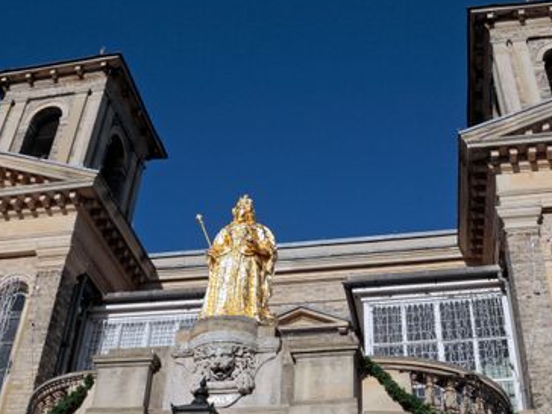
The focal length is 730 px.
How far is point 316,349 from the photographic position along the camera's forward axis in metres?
10.5

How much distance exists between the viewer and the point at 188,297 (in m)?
19.3

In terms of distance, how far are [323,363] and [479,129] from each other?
371 inches

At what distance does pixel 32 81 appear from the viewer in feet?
82.9

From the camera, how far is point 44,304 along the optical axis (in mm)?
17746

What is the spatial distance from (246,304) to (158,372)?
2.03 metres

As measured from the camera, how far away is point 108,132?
80.8 feet

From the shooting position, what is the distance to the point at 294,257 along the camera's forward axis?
24821 millimetres

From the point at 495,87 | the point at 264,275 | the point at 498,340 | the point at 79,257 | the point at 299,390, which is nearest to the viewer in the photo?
the point at 299,390

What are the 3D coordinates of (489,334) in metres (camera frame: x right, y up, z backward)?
(4.74, -2.83, -16.08)

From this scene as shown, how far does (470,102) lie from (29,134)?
15323 mm

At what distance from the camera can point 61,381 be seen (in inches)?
479

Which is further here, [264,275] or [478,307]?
[478,307]

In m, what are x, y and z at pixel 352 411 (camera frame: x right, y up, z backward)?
(1.03, -2.76, -9.77)

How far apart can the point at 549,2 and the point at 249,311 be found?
15814 millimetres

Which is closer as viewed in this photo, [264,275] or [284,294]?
[264,275]

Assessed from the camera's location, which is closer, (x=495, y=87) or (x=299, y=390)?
(x=299, y=390)

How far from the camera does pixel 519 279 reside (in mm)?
15624

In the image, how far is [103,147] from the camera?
23.9 m

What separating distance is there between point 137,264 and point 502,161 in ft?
36.6

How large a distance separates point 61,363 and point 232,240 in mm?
7087

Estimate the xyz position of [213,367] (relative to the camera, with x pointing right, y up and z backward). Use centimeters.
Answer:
(-93, -238, -1086)

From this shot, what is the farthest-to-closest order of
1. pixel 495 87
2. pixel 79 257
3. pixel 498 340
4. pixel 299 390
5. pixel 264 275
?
1. pixel 495 87
2. pixel 79 257
3. pixel 498 340
4. pixel 264 275
5. pixel 299 390
